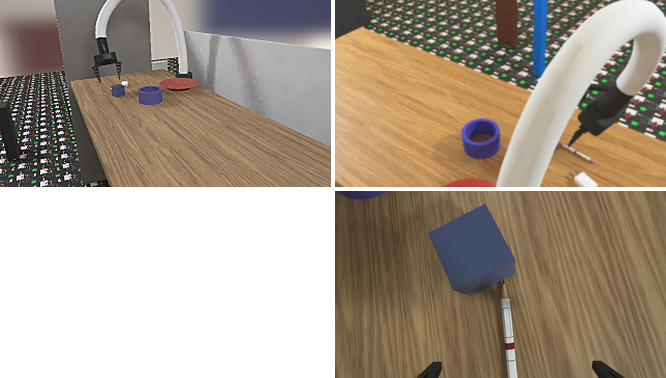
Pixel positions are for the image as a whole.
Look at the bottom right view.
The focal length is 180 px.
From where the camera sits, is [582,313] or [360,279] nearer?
[582,313]

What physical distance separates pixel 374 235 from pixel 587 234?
0.192 m

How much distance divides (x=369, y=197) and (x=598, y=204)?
0.211m

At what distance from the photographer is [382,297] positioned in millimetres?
158

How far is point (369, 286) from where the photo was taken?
16.1 centimetres

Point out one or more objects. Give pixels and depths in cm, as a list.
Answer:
- cube [473, 252]: 11.2 cm
- pencil [508, 334]: 13.7 cm

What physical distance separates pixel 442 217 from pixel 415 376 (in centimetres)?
13.8

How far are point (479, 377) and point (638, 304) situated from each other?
135 mm

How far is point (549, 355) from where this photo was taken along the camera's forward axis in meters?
0.138

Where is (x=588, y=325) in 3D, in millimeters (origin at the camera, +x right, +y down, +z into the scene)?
(68, 32, 139)

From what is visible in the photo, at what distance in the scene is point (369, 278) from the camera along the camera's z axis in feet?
0.532

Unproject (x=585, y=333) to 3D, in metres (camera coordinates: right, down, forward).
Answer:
(0.065, 0.038, 0.138)

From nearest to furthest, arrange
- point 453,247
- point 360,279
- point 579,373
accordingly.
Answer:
point 453,247, point 579,373, point 360,279

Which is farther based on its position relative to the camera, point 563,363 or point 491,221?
point 563,363

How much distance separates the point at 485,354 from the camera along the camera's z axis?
0.469 feet

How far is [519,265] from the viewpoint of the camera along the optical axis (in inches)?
5.96

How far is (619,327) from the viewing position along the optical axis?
13.7 cm

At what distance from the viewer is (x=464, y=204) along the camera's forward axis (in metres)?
0.165
